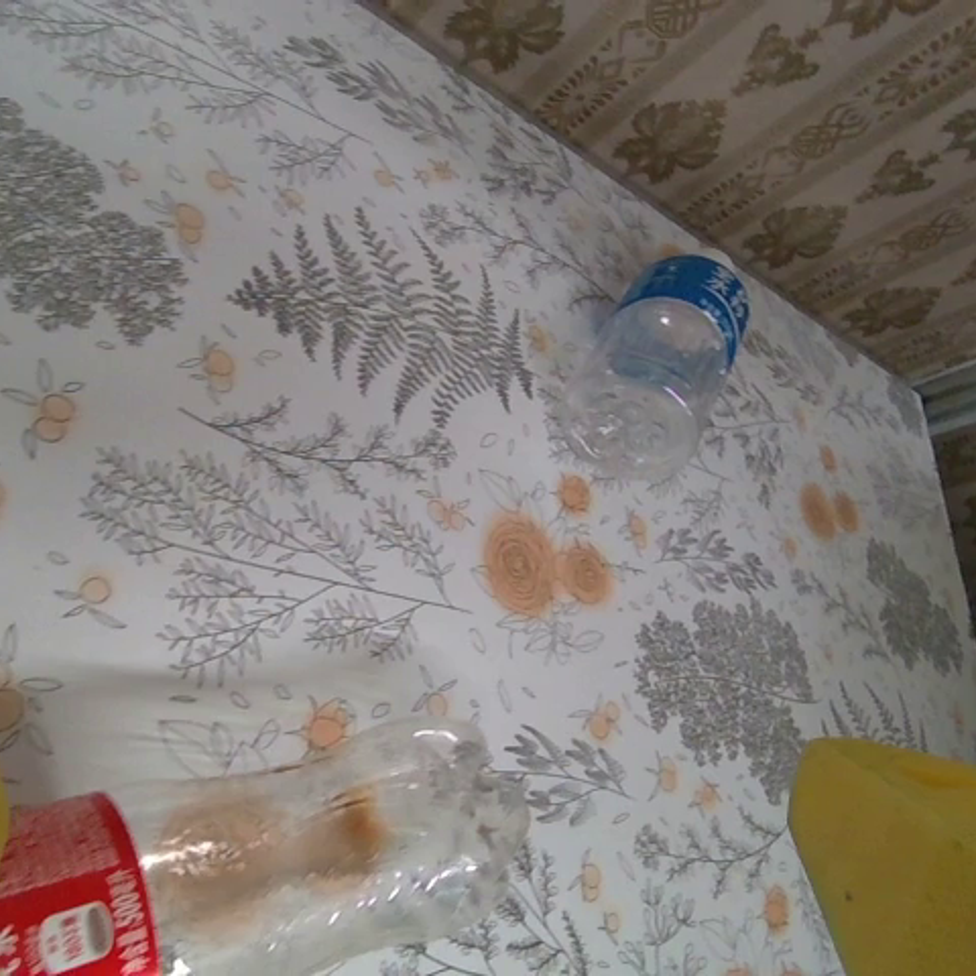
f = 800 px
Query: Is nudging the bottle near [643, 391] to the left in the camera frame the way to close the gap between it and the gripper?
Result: Yes
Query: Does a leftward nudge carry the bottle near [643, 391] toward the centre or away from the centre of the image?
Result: Toward the centre
